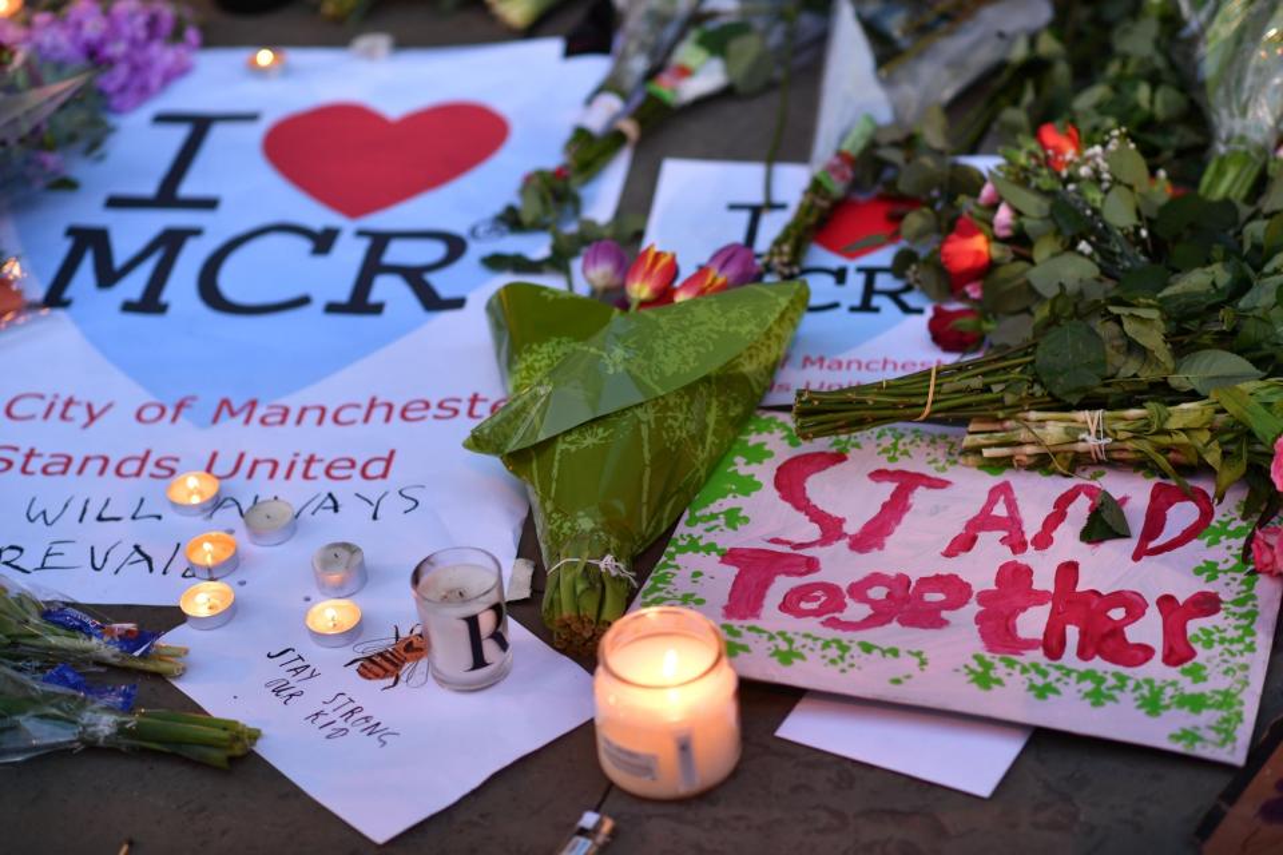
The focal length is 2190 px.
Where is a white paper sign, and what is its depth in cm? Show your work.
Pixel: (374, 719)
Edges: (166, 639), (575, 727)
Apparent size = √((575 − 166)² + (727 − 639)²) = 418 px
Real size ≈ 25.9 cm
Distance from the camera = focal length × real size / apparent size = 2190 × 25.9 / 418 = 135.7 cm
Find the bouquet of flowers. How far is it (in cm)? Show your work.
Pixel: (623, 421)
Edges: (543, 609), (711, 273)
Apparent size = √((711 − 543)² + (609 − 273)²) = 376 px
Real size ≈ 25.2 cm
Distance from the camera = focal length × real size / apparent size = 2190 × 25.2 / 376 = 146.8 cm
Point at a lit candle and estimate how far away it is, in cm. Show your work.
Pixel: (666, 704)
Edges: (658, 608), (674, 798)
Apparent size = √((674 − 658)² + (798 − 608)²) = 191 px
Real size ≈ 11.0 cm
Distance from the camera = focal length × real size / apparent size = 2190 × 11.0 / 191 = 126.1 cm
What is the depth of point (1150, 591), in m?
1.373
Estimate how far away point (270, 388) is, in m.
1.645
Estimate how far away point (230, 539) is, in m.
1.473
